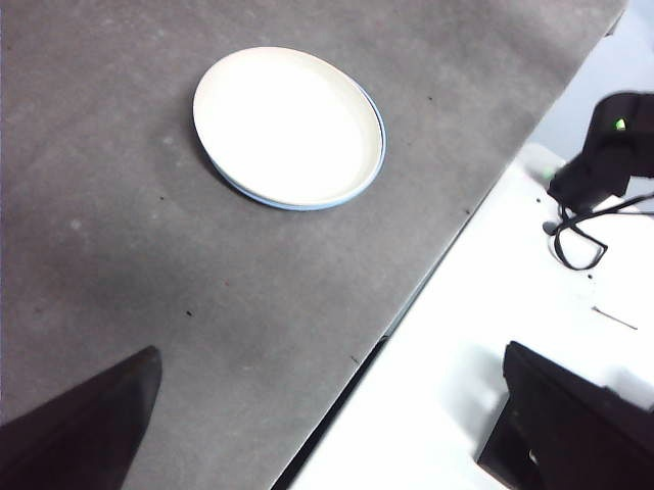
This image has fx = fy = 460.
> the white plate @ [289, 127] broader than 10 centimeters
yes
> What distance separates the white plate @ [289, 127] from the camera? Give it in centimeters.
52.1 centimeters
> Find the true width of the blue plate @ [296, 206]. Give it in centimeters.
20.8 centimeters
